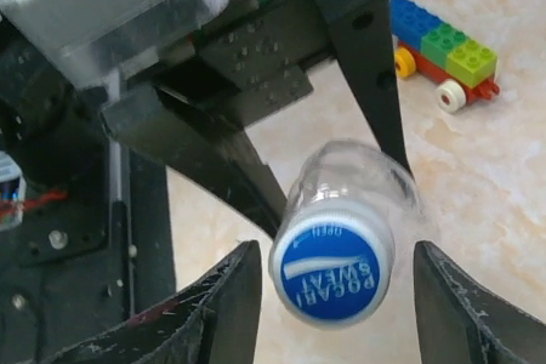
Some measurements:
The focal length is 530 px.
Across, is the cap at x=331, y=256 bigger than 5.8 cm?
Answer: no
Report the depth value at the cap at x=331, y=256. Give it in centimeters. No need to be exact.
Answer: About 13 cm from the camera.
